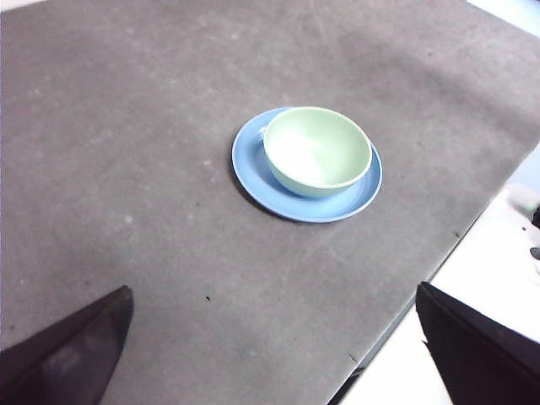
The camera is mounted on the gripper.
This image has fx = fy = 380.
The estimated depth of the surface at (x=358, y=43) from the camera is 28 in.
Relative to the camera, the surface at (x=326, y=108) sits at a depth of 24 in.
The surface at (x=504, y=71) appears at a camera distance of 29 in.
